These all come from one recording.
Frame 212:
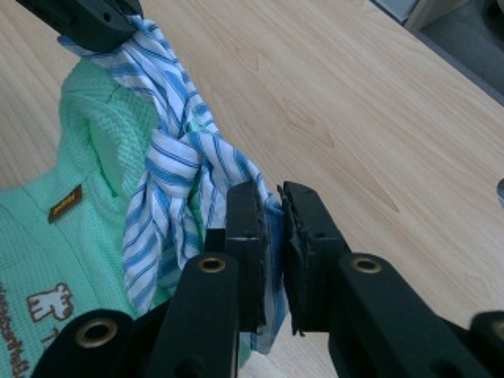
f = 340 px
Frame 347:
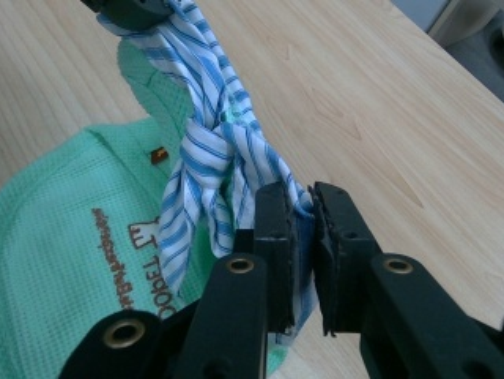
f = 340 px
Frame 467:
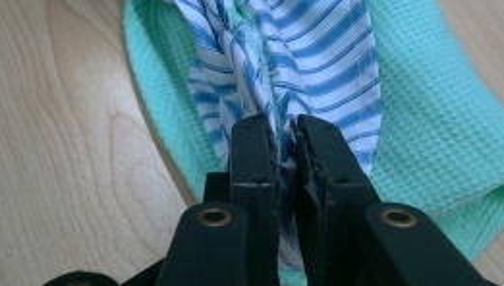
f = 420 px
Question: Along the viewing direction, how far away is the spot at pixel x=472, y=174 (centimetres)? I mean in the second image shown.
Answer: Approx. 28.1 centimetres.

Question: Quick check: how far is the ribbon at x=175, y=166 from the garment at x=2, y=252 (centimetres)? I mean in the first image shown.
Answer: Approx. 16.8 centimetres.

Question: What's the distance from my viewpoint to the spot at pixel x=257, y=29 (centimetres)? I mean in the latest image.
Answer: Approx. 11.2 centimetres.

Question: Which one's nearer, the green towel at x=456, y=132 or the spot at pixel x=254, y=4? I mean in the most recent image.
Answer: The spot at pixel x=254, y=4.

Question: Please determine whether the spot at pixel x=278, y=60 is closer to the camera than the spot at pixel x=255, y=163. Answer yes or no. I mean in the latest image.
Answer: No.

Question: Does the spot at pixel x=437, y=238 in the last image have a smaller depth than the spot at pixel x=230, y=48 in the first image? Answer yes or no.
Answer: Yes.

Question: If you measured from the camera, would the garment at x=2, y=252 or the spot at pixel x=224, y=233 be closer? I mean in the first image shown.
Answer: The spot at pixel x=224, y=233.

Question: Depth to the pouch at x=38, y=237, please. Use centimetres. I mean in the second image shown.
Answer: Approx. 19.1 centimetres.

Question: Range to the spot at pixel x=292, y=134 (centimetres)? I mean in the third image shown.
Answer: Approx. 9.9 centimetres.

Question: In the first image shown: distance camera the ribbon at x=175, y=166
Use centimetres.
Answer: Approx. 10.0 centimetres.

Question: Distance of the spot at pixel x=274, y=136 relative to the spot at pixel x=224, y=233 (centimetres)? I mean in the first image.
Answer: Approx. 20.4 centimetres.

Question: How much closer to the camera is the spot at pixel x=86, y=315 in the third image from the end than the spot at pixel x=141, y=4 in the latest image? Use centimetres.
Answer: 10.1 centimetres.

